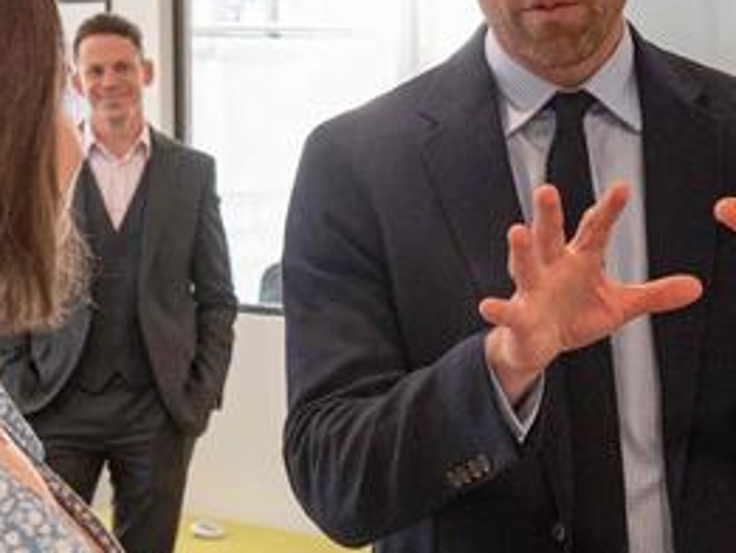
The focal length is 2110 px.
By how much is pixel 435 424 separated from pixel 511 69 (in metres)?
0.44

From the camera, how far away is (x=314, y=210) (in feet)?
6.78

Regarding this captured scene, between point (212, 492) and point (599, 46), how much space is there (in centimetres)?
506

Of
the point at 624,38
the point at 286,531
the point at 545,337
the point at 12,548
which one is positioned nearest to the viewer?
the point at 12,548

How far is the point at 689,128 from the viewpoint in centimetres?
205

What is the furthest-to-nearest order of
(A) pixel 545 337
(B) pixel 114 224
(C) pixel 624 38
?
(B) pixel 114 224
(C) pixel 624 38
(A) pixel 545 337

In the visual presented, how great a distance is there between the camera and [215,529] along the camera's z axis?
6.55m

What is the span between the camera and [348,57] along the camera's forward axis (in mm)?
6667

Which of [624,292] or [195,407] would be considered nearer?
[624,292]

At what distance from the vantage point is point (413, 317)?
6.62 feet

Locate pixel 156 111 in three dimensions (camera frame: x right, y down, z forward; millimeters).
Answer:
(-715, -558, 7134)

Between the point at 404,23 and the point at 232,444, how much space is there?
1.49 metres

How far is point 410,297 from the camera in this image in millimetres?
2016

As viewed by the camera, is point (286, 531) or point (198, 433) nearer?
point (198, 433)

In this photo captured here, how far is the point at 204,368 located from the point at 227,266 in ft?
0.92

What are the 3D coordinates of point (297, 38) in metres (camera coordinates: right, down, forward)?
(-0.23, -0.77, 6.84)

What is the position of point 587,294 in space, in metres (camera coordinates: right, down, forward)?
(0.18, 0.02, 1.75)

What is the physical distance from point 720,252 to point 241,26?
16.7 ft

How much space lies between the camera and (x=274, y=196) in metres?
6.97

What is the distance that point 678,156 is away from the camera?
204cm

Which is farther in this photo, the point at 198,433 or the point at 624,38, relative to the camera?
the point at 198,433

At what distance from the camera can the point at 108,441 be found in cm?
551

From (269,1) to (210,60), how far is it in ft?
1.09
